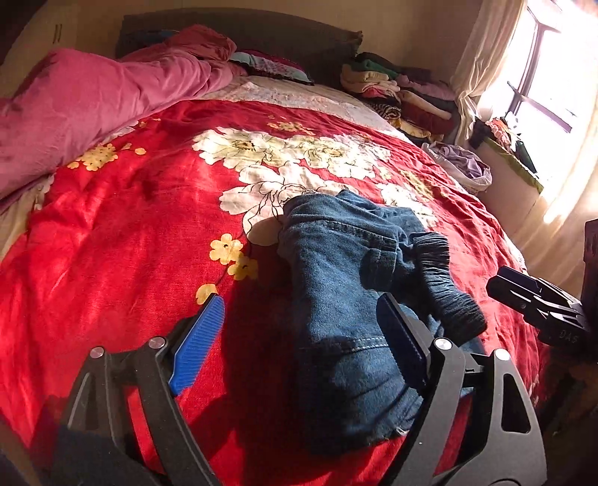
So which is further, point (209, 171) or the spot at (344, 299)?
point (209, 171)

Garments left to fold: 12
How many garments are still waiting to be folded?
12 garments

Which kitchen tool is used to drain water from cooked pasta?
A colander

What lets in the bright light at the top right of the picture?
A window

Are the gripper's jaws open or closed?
Open

what depth is point (121, 295) at
Answer in inches. Roughly is fine.
about 5 inches

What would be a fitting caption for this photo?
A gripper reaches toward a folded denim garment on a red floral bedspread.

